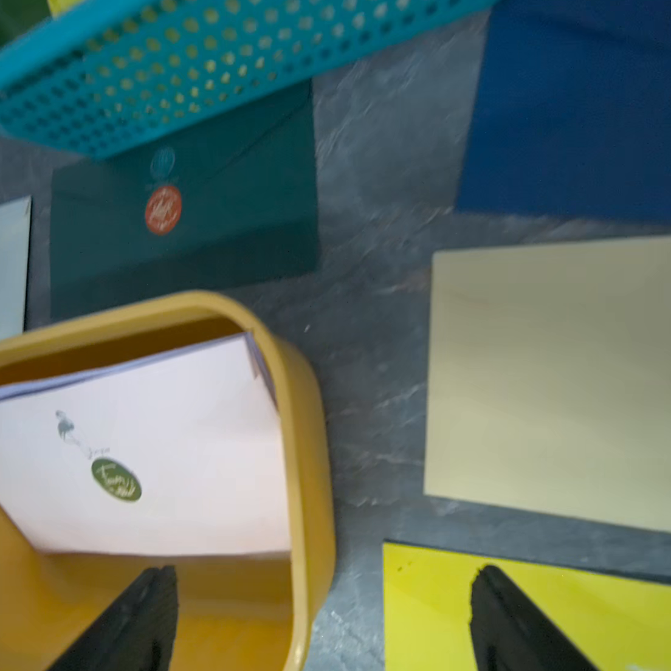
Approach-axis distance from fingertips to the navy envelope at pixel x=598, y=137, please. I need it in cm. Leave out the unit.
13.6

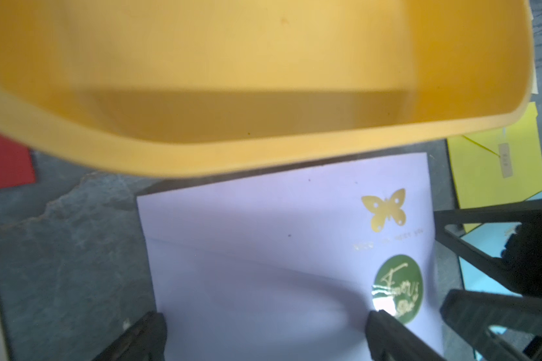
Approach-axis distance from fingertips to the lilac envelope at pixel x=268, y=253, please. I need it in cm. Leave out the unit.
2.7

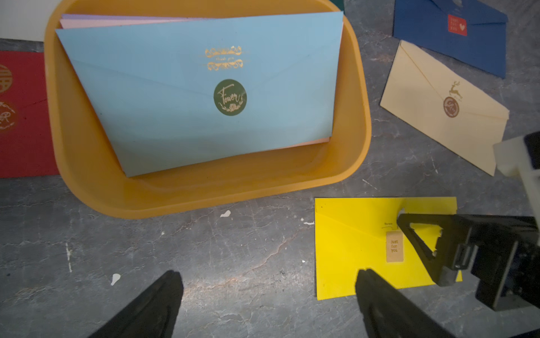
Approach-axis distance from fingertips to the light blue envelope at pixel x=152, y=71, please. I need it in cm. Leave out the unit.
10.5

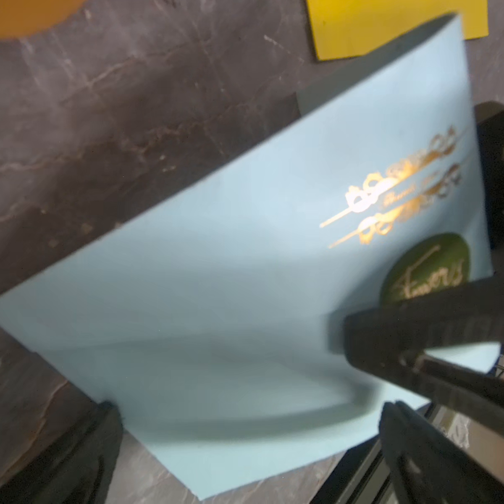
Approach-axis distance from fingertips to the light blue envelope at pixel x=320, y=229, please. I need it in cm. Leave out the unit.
0.7

